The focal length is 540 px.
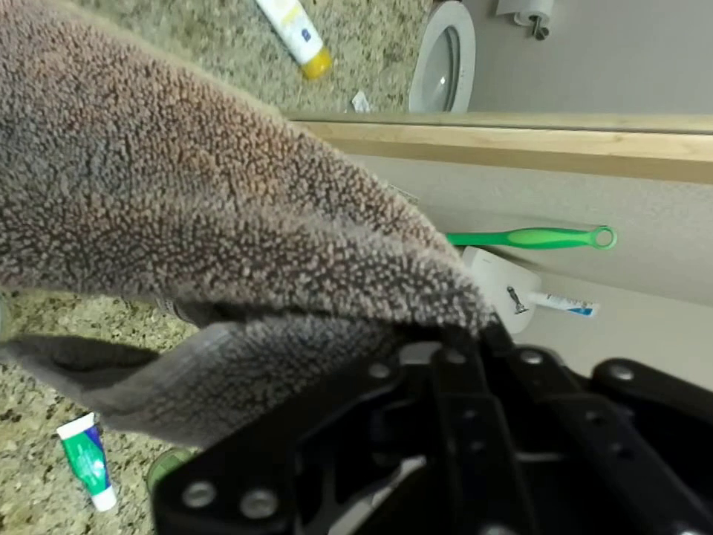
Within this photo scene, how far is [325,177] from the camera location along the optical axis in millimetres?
153

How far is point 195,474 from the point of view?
0.291 feet

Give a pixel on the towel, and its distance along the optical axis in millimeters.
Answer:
(189, 200), 149 millimeters

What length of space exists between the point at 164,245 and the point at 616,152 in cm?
30.9

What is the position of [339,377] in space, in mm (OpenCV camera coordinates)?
(-4, 24, 118)

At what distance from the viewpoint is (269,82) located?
27.46 inches

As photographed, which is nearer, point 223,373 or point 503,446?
point 503,446

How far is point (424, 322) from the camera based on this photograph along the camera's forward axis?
0.484 feet

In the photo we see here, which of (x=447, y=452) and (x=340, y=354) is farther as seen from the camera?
(x=340, y=354)

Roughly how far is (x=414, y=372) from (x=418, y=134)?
35.4 cm

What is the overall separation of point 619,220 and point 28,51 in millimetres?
584

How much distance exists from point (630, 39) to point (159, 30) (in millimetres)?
1369

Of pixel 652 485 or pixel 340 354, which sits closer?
pixel 652 485

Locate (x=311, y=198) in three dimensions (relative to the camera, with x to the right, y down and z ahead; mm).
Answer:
(-12, -19, 151)

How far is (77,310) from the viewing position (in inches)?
23.18

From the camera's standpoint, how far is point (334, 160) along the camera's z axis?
6.12 inches

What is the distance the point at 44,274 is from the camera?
146mm

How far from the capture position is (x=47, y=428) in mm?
589
